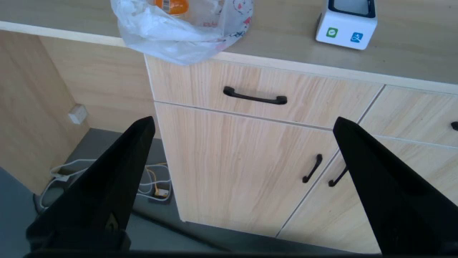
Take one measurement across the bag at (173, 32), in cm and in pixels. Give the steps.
Real span: about 20.5 cm
Edges: (120, 32), (245, 32)
Apparent span = 245 - 120 = 125 px
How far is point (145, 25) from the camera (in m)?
0.337
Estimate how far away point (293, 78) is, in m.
0.430
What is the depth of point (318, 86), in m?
0.433
